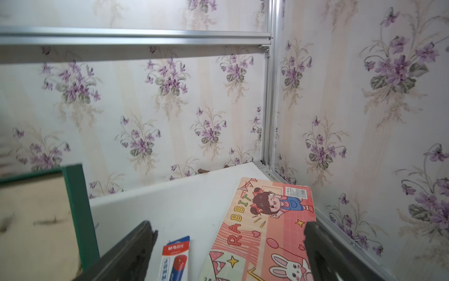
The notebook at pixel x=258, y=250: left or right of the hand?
right

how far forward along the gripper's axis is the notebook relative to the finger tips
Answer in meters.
0.11 meters

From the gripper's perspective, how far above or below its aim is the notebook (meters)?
down by 0.21 meters

